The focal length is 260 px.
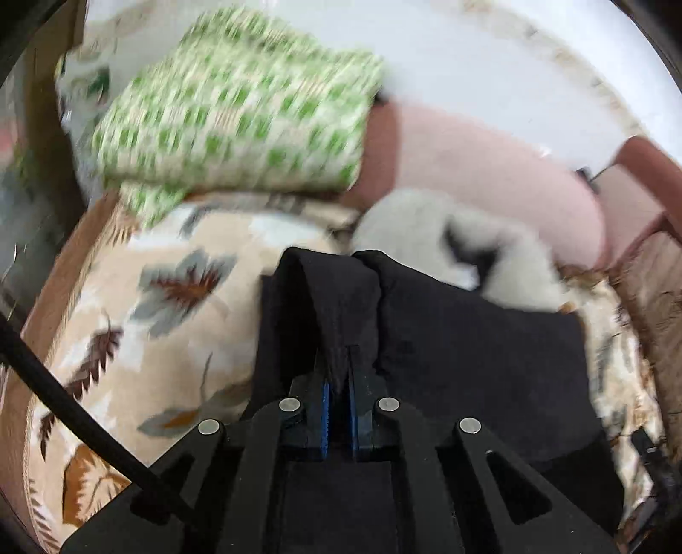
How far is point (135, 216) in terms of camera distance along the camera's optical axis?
0.355 metres

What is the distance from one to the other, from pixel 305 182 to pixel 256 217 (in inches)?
4.21

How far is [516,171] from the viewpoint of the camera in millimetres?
401

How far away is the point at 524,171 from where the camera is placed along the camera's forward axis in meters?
0.404

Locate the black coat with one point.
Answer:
(469,350)

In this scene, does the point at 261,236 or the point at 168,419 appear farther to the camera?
the point at 261,236

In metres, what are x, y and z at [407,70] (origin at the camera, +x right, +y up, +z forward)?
(0.166, 0.519, 0.463)

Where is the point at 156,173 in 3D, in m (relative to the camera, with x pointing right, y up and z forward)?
(-0.295, 0.180, 0.320)

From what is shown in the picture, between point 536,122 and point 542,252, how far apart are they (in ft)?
1.672

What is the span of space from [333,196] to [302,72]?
0.717 ft

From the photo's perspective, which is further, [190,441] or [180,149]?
[180,149]

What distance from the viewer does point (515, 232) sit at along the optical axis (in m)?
0.339

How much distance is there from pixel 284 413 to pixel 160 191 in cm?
46.5

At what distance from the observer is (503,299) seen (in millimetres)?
294

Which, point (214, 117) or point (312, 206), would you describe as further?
point (312, 206)

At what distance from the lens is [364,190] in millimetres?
420

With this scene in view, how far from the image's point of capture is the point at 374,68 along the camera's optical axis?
386 millimetres

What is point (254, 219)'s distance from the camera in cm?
38.9
